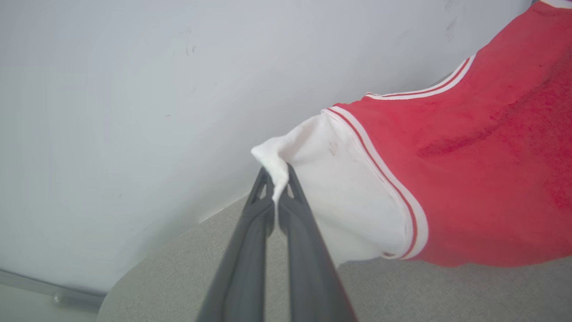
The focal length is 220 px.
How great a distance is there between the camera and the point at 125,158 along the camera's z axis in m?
0.483

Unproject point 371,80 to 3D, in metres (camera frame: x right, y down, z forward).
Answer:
(0.236, -0.201, 0.593)

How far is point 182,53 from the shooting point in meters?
0.402

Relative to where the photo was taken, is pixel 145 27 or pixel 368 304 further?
pixel 145 27

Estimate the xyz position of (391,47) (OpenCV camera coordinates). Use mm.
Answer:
(274, -274, 552)

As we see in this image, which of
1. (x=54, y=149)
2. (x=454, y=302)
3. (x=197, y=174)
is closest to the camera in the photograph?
(x=454, y=302)

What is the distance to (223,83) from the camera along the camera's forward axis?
0.460 meters

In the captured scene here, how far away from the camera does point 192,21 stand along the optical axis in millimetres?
378

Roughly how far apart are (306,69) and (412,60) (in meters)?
0.325

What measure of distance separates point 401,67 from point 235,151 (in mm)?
515

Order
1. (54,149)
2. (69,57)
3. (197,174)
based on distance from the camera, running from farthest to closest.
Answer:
(197,174) → (54,149) → (69,57)

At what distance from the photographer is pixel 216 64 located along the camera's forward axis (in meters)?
0.435

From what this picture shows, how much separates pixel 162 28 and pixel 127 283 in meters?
0.452

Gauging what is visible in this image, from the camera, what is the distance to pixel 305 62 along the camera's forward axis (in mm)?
497

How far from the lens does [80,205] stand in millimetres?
512

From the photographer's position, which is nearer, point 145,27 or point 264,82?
point 145,27

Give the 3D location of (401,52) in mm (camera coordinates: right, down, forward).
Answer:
(313, -272, 572)

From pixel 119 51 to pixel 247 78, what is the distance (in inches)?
9.09

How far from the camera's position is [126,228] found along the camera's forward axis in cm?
58.3

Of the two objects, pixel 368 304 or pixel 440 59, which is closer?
pixel 368 304

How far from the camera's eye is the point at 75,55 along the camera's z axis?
34.6 centimetres

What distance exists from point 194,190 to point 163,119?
229 millimetres
